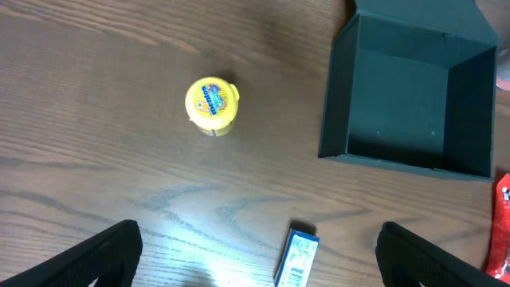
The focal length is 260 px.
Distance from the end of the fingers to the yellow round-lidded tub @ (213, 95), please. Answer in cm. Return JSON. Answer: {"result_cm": 20.2}
